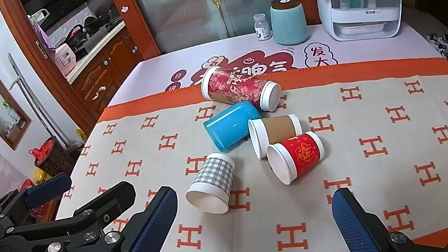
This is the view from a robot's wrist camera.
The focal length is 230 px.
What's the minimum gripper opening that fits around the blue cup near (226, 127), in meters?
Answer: 0.065
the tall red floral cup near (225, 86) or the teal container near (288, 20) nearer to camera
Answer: tall red floral cup
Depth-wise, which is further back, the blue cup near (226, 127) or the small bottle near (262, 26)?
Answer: small bottle
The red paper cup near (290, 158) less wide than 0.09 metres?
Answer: yes
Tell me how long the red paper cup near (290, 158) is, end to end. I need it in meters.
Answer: 0.098
